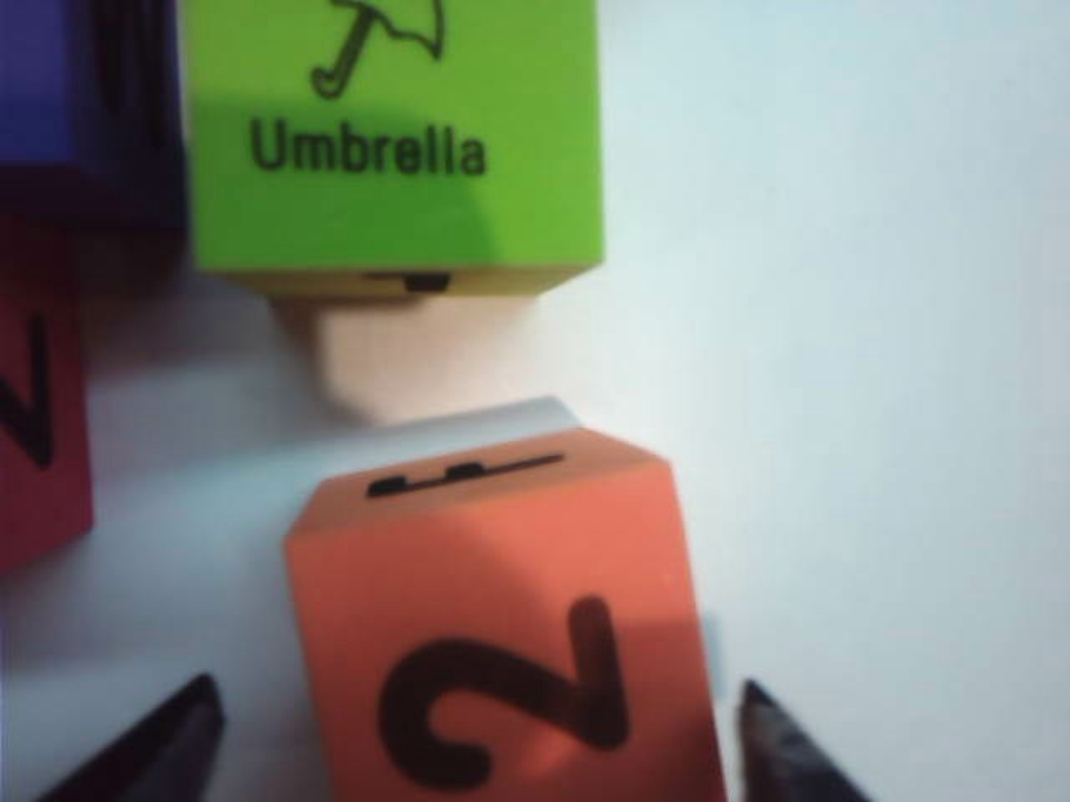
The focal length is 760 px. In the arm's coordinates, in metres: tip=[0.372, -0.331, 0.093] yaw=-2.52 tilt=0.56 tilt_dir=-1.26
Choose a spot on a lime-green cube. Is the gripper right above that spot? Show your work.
Lime-green cube: pixel (388, 146)
Going straight down, the gripper lands at: (474, 706)
Gap right in the picture ≈ -0.012 m
Gap up in the picture ≈ 0.069 m
Picture right, in the arm's axes = (cos(yaw), sin(yaw)) = (cos(-2.52), sin(-2.52)) = (-0.813, -0.582)
Picture up, in the arm's axes = (-sin(yaw), cos(yaw)) = (0.582, -0.813)
Move = gap right × picture right + gap up × picture up = -0.012 × (-0.813, -0.582) + 0.069 × (0.582, -0.813) = (0.050, -0.049) m
New position = tip + move = (0.372, -0.331) + (0.050, -0.049) = (0.422, -0.380) m
Distance to move = √(0.050² + (-0.049)²) = 0.070 m
Lined up (within 0.02 m)? 0.070 ≥ 0.02, so no
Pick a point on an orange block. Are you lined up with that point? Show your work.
Orange block: pixel (495, 597)
Going straight down, the gripper lands at: (474, 706)
Gap right in the picture ≈ 0.002 m
Gap up in the picture ≈ 0.015 m
Picture right, in the arm's axes = (cos(yaw), sin(yaw)) = (cos(-2.52), sin(-2.52)) = (-0.813, -0.582)
Picture up, in the arm's axes = (-sin(yaw), cos(yaw)) = (0.582, -0.813)
Move = gap right × picture right + gap up × picture up = 0.002 × (-0.813, -0.582) + 0.015 × (0.582, -0.813) = (0.007, -0.013) m
New position = tip + move = (0.372, -0.331) + (0.007, -0.013) = (0.379, -0.344) m
Distance to move = √(0.007² + (-0.013)²) = 0.015 m
Lined up (within 0.02 m)? 0.015 < 0.02, so yes
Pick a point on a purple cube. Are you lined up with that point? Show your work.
Purple cube: pixel (91, 121)
Going straight down, the gripper lands at: (474, 706)
Gap right in the picture ≈ -0.048 m
Gap up in the picture ≈ 0.071 m
Picture right, in the arm's axes = (cos(yaw), sin(yaw)) = (cos(-2.52), sin(-2.52)) = (-0.813, -0.582)
Picture up, in the arm's axes = (-sin(yaw), cos(yaw)) = (0.582, -0.813)
Move = gap right × picture right + gap up × picture up = -0.048 × (-0.813, -0.582) + 0.071 × (0.582, -0.813) = (0.080, -0.030) m
New position = tip + move = (0.372, -0.331) + (0.080, -0.030) = (0.452, -0.361) m
Distance to move = √(0.080² + (-0.030)²) = 0.085 m
Lined up (within 0.02 m)? 0.085 ≥ 0.02, so no
